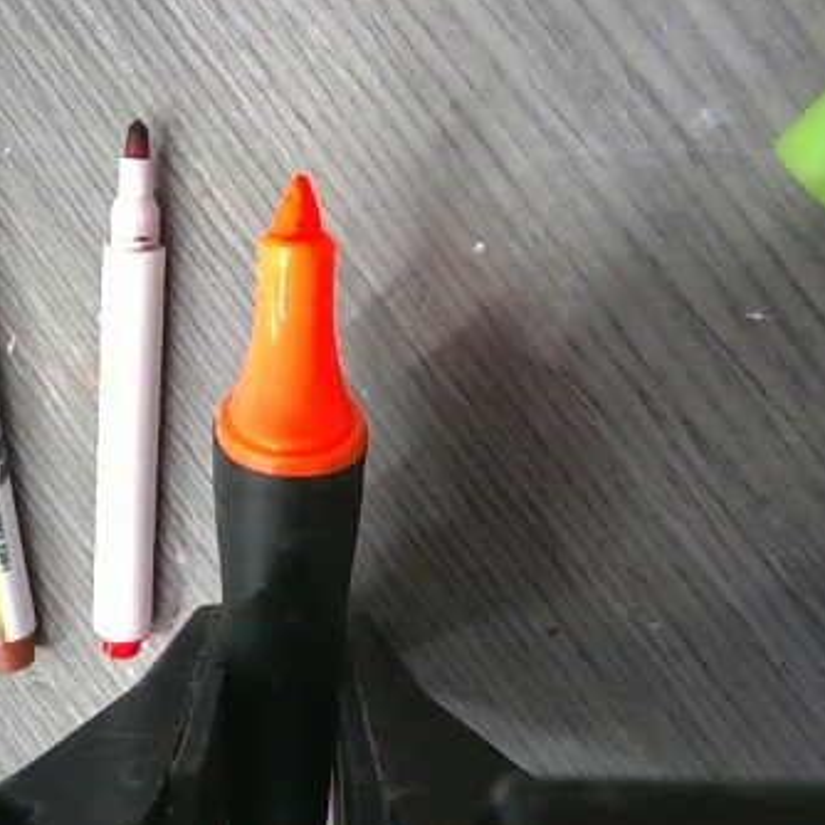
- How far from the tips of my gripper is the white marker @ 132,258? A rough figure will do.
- 6 cm
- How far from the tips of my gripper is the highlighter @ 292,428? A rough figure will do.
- 6 cm
